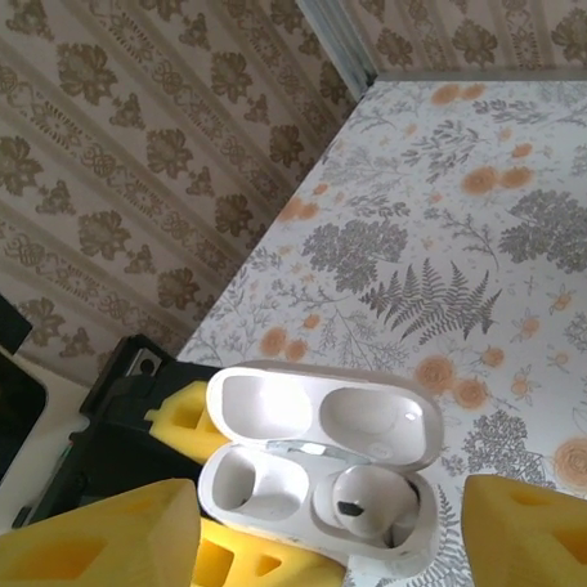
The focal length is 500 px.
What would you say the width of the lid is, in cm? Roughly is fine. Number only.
2
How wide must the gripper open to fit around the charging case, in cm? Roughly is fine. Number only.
6
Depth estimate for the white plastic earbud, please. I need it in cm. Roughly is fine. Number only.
11
